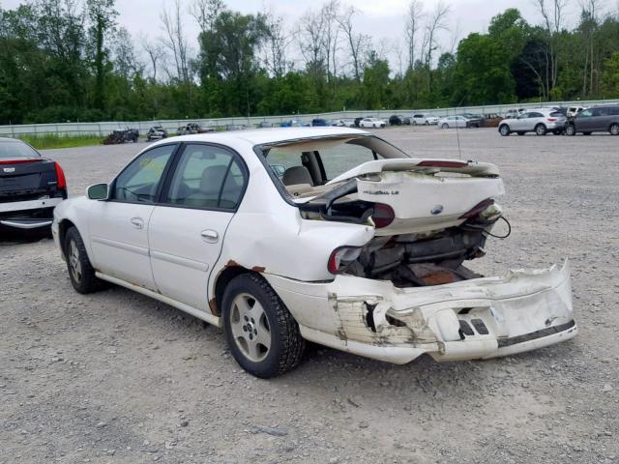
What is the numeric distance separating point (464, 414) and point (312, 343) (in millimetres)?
1277

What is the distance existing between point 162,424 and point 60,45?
8699 centimetres

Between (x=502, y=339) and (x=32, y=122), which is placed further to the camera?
(x=32, y=122)

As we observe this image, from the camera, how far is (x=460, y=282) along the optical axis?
3.70 m

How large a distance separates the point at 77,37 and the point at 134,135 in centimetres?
3508

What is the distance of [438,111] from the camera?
68375mm

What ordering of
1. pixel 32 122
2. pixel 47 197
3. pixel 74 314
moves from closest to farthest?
pixel 74 314 → pixel 47 197 → pixel 32 122

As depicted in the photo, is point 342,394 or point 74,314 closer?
point 342,394

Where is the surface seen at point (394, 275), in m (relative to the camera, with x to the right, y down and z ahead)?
(0.61, 0.32, 4.09)

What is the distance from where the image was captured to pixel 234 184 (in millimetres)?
4016

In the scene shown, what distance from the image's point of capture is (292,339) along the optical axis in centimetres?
361

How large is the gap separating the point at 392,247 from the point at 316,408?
3.93ft

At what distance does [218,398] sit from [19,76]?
8453 cm

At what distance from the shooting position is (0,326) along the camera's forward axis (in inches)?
201

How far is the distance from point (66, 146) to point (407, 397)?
55359 mm

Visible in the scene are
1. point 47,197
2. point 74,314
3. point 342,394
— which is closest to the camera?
point 342,394

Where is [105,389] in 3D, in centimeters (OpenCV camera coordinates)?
(-137, 106, 383)

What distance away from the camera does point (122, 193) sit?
516cm

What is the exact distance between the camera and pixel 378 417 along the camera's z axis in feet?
10.9

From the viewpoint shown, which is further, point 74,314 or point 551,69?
point 551,69

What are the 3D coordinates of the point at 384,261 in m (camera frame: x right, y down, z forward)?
(0.51, 0.20, 3.88)

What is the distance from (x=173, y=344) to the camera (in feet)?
14.8

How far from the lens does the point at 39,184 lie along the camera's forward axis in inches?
335
